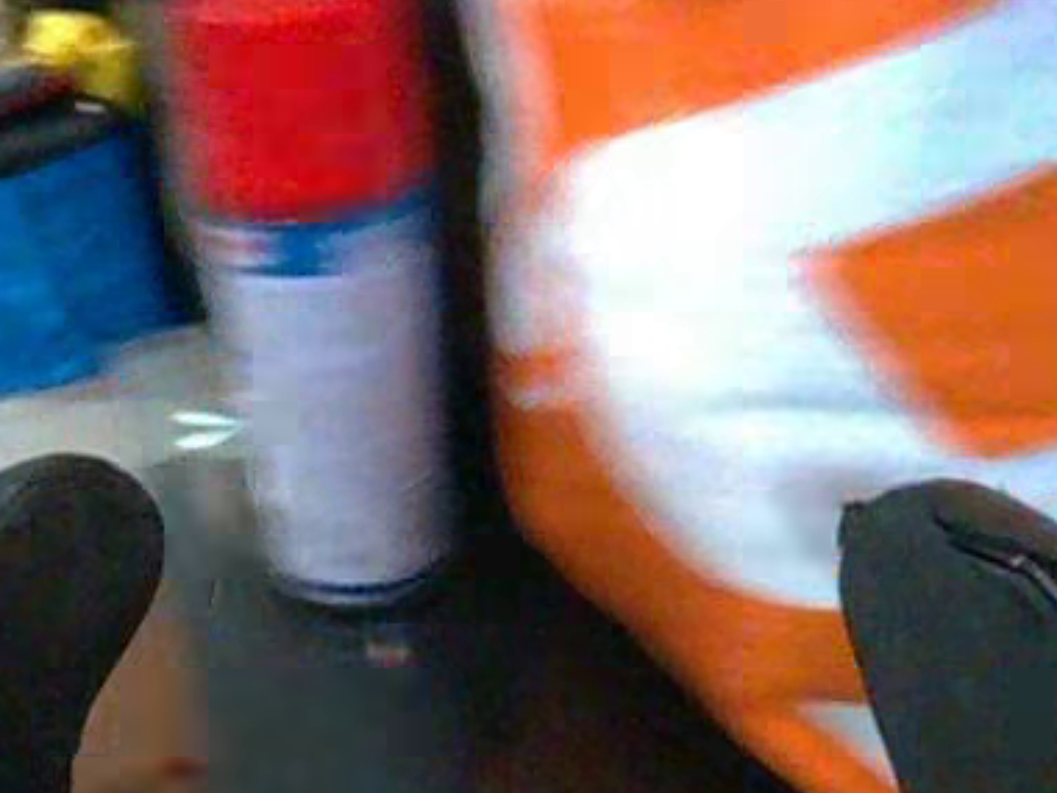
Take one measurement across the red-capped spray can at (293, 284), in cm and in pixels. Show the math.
Actual size: about 6.5 cm
Edge pixels: (209, 292), (436, 271)
Size in the image = sqrt((436 - 209)^2 + (292 - 271)^2) = 228 px
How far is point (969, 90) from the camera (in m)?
0.190
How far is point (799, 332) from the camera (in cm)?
22.1
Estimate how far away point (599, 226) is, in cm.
24.1
